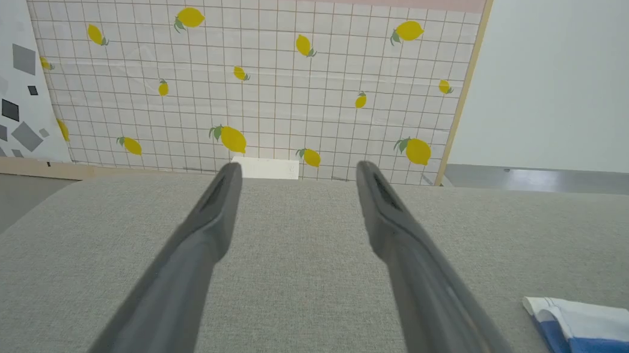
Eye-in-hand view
What depth would a depth sensor at the camera report for the spot at x=85, y=82? [inches] Reply in plain English.

I'd estimate 30.8 inches.

Compute the depth of the spot at x=311, y=21 in camera coordinates. [inches] Reply in plain English.

Estimated at 29.1 inches.

State how much farther from the camera the spot at x=587, y=176 is than the spot at x=134, y=178. [inches] Reply in plain English.

It's 31.6 inches farther away.

Give the depth of the spot at x=557, y=181 relative to the camera. [inches] Reply in plain English.

48.3 inches or so.

How long would a straight line from the spot at x=134, y=178 to the spot at x=587, y=176 be? [inches] Reply in plain English.

Just about 61.7 inches.

Work out how far the spot at x=344, y=144 is from the camera's viewpoint. [inches] Reply in plain English.

36.3 inches.

